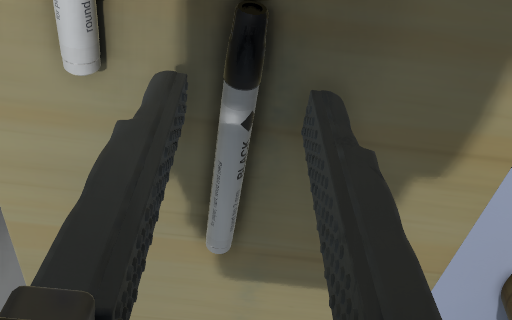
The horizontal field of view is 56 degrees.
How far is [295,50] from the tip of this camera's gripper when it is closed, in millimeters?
33

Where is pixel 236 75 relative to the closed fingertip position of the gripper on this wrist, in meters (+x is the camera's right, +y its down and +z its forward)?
(-0.004, -0.011, 0.009)

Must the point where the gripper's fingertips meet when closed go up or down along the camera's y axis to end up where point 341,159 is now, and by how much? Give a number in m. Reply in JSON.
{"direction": "down", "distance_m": 0.019}

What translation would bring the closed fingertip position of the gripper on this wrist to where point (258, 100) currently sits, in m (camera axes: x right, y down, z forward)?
(0.004, -0.005, 0.032)

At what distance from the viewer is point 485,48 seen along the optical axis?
0.18 m

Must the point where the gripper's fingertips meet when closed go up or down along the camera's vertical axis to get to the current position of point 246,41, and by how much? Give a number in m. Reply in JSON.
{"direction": "up", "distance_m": 0.021}

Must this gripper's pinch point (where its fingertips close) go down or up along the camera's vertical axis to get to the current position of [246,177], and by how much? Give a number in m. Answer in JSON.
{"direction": "down", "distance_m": 0.028}

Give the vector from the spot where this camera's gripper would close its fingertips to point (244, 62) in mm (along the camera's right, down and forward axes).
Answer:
(-1, -15, 5)

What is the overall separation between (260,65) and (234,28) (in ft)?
0.06

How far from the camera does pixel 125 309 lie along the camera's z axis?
3.41 inches

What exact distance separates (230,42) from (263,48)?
0.039 feet

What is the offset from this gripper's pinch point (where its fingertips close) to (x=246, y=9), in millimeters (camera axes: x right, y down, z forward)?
(0, -32, -2)

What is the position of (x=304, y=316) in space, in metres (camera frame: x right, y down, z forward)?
(0.032, 0.102, 0.316)

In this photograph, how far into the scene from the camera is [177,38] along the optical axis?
7.13 inches

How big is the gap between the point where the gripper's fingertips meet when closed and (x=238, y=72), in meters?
0.01

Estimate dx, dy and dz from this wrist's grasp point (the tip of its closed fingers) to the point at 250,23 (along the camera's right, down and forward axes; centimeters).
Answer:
(0.1, -2.6, -0.5)

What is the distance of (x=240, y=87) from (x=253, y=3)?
0.03 metres

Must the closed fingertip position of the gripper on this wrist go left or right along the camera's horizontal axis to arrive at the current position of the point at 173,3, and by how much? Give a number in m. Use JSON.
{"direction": "left", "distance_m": 0.026}

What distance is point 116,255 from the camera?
8.7 centimetres

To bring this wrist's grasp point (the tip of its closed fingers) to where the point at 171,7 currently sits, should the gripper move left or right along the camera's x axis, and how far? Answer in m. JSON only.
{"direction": "left", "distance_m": 0.027}
